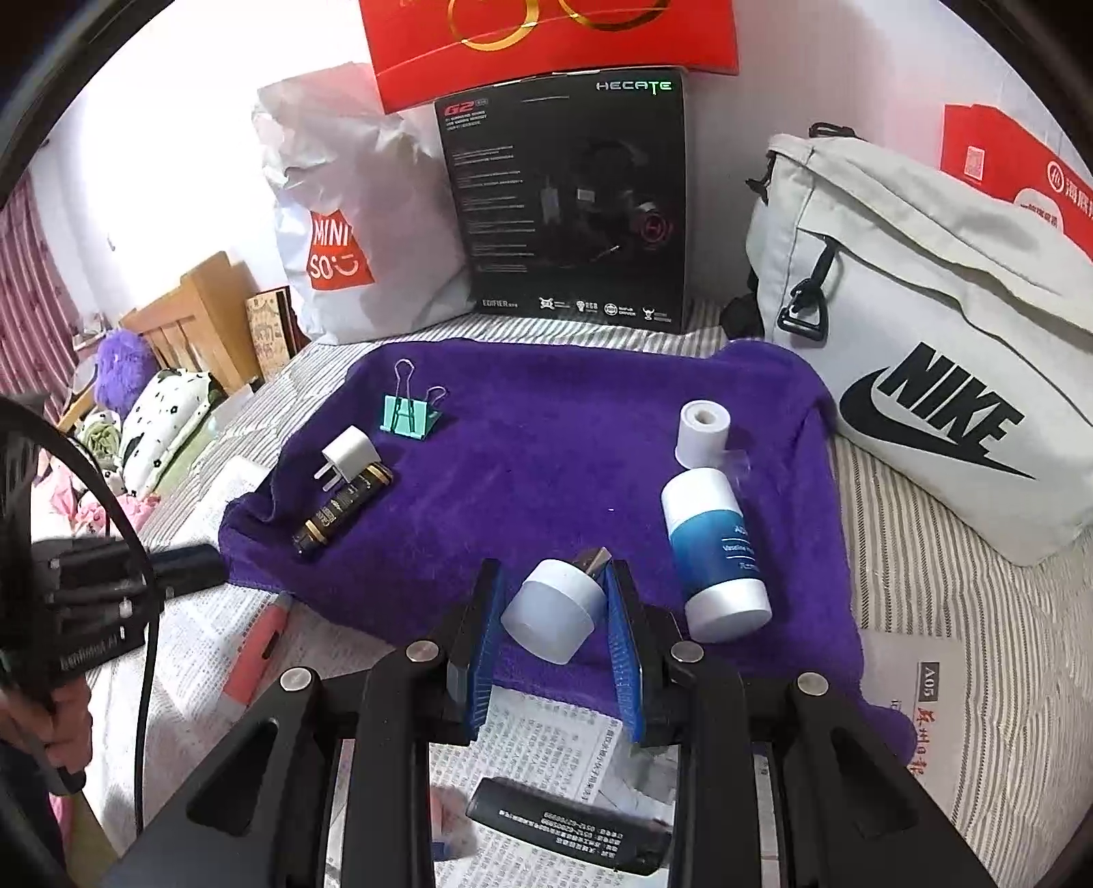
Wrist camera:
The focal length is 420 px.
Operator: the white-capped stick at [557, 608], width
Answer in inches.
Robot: ~0.9 in
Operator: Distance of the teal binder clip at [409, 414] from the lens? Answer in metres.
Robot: ~0.281 m
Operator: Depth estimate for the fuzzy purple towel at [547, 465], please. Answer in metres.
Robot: ~0.253 m
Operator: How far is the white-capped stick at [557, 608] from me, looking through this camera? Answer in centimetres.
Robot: ~10.4 cm
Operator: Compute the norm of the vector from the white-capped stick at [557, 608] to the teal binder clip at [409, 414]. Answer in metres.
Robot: ~0.218 m
